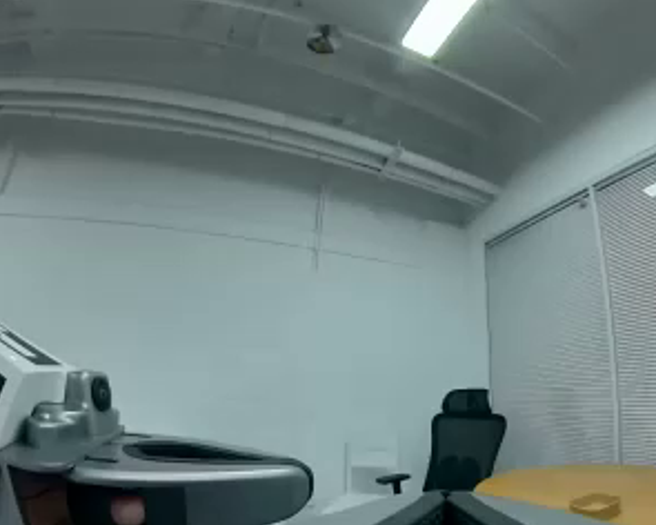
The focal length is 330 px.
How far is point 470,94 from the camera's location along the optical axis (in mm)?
2302

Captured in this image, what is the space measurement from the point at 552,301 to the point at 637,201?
0.759m

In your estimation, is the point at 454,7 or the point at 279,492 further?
the point at 454,7

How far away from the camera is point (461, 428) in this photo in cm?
161.5

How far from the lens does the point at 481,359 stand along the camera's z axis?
7.177ft

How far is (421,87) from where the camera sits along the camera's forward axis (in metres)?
2.356

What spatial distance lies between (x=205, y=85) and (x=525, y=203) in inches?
92.77

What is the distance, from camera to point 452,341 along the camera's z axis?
2215 millimetres

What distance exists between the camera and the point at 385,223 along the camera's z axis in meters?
2.460

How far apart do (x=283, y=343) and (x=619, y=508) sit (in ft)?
6.202

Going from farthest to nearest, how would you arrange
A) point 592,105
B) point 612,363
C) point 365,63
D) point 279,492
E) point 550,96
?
point 365,63, point 550,96, point 592,105, point 612,363, point 279,492

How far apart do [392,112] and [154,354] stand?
2314mm

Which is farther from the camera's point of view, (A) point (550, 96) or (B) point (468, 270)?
(B) point (468, 270)

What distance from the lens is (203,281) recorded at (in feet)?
7.042

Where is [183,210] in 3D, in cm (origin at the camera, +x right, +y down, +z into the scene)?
(-93.0, -33.9, 227.0)

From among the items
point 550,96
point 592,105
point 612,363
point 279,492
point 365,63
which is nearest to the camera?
point 279,492

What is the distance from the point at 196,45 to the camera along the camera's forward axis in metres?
2.394

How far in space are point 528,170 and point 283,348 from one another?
199.0cm

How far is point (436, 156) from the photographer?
258.7 centimetres

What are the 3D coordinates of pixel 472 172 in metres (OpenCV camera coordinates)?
(1.159, -0.797, 2.640)

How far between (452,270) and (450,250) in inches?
6.45

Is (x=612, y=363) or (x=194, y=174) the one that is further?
(x=194, y=174)

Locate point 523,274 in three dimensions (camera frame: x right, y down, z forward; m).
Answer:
(1.253, 0.051, 1.934)
